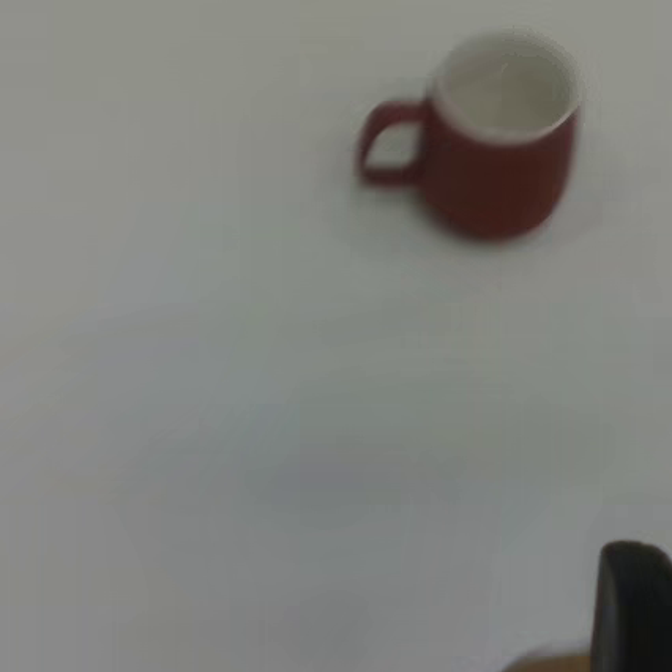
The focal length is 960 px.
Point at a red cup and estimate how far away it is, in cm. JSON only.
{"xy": [488, 141], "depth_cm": 49.5}
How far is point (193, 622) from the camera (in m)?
0.46
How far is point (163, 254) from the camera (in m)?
0.55
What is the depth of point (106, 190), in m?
0.57
